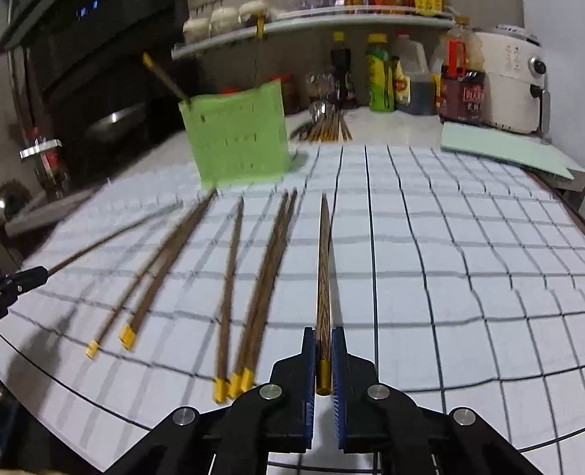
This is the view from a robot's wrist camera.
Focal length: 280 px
Can you measure the green holder at [239, 134] to the gridded mat at [501, 284]?
A: 0.594 metres
B: 1.014 metres
C: 1.731 metres
D: 0.348 metres

D: 0.348 metres

Can you measure point [303, 313] to point [146, 188]?
A: 2.064 metres
B: 0.950 metres
C: 0.437 metres
D: 0.201 metres

C: 0.437 metres

Can you measure point [86, 245] to point [187, 368]?
A: 0.081 metres
B: 0.041 metres
C: 0.317 metres
D: 0.161 metres

C: 0.317 metres

Can you measure point [202, 219] to point [497, 386]?
A: 0.631 metres
B: 0.175 metres
C: 0.333 metres

C: 0.333 metres

Between the green holder at [239, 134] and the gridded mat at [501, 284], what's closest to the camera?
A: the green holder
B: the gridded mat

B: the gridded mat

Find the depth of point [419, 48].
A: 0.357 metres
B: 1.416 metres
C: 0.565 metres
D: 0.895 metres

C: 0.565 metres

Quick one: depth of point [187, 368]?
A: 0.288 metres
B: 0.494 metres
C: 0.098 metres
D: 0.168 metres

D: 0.168 metres

